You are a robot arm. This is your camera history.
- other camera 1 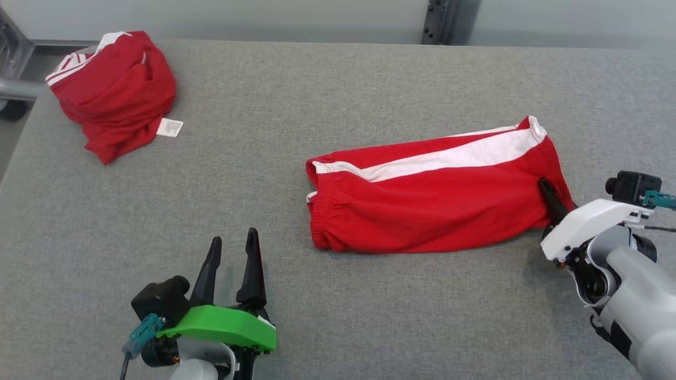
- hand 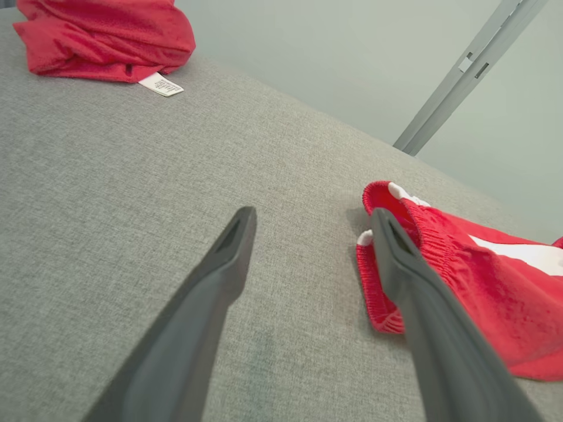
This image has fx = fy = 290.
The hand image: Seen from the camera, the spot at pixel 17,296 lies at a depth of 13 cm.
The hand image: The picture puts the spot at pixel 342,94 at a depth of 65 cm.
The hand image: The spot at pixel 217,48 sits 63 cm from the camera.
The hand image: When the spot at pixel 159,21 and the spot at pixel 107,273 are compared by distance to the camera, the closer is the spot at pixel 107,273.
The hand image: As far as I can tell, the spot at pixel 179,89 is 28 cm from the camera.
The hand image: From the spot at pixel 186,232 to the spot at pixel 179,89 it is 17 cm.
